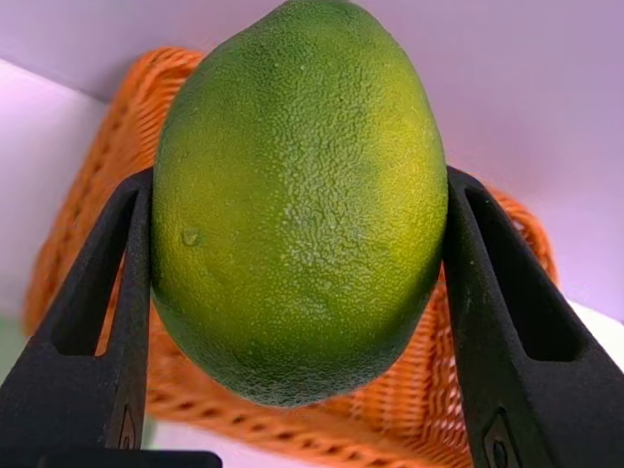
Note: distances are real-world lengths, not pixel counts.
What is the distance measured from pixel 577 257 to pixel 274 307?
410 mm

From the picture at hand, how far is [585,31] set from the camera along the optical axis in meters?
0.276

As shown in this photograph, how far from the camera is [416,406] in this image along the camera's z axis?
0.385 meters

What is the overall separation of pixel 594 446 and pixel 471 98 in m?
0.277

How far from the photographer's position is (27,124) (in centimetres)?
34.3

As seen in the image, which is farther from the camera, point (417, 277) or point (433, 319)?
point (433, 319)

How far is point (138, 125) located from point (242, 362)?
0.765 feet

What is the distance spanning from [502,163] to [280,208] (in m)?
0.307

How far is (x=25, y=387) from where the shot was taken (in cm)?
7.3

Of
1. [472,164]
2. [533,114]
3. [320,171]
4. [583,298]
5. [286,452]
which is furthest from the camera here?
[583,298]

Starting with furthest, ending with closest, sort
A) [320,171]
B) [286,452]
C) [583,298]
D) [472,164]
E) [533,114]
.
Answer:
[583,298] > [472,164] > [533,114] > [286,452] > [320,171]

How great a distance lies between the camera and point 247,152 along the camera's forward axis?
96mm

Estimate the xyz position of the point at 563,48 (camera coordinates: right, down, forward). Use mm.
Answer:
(124, -92, 285)

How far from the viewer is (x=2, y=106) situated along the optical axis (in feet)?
1.113

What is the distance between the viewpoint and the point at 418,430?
379mm

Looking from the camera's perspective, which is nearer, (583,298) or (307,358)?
(307,358)

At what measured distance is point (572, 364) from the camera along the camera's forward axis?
85 mm

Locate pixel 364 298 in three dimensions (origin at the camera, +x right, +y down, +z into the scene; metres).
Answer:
(0.009, 0.011, 0.099)

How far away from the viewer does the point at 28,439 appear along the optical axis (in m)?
0.066

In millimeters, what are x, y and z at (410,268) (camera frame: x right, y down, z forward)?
(18, 6, 104)

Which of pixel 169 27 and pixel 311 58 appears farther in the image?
pixel 169 27

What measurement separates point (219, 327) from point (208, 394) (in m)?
0.184

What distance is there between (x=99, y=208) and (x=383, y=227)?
0.207 m
